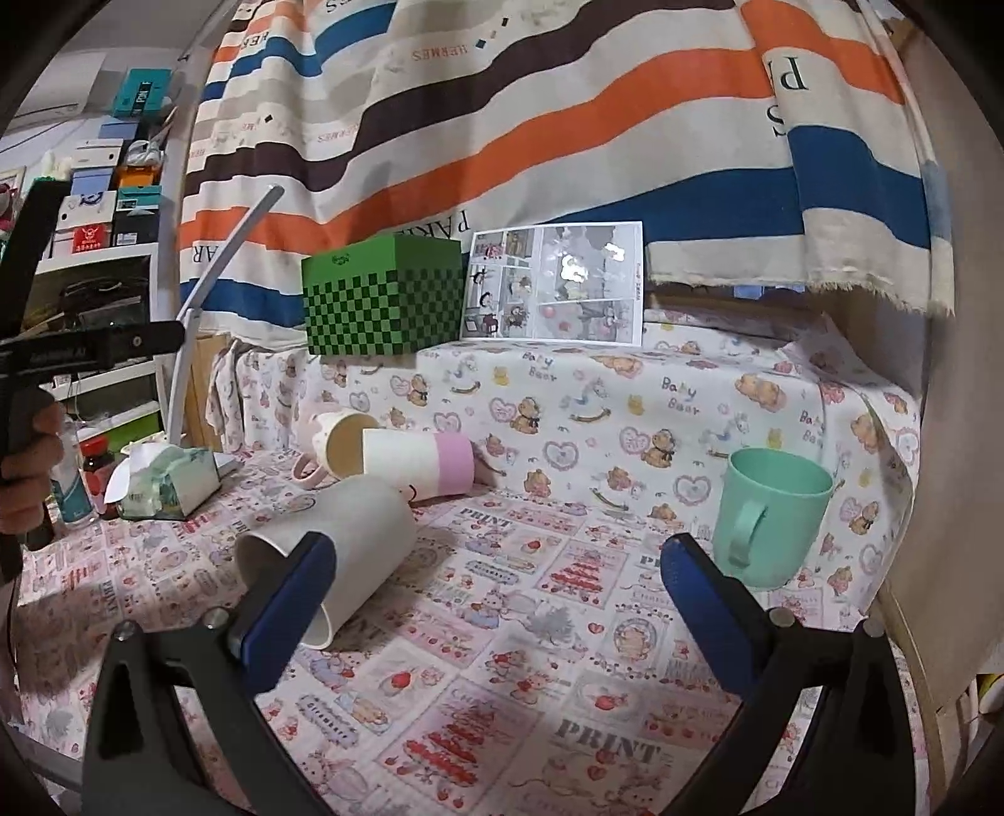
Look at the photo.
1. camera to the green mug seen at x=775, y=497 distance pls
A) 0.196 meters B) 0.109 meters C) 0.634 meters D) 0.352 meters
A
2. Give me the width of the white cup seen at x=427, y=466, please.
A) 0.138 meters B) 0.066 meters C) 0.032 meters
B
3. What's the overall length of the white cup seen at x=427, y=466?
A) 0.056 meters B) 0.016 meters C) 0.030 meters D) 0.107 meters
D
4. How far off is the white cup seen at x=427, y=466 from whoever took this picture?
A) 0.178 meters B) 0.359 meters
B
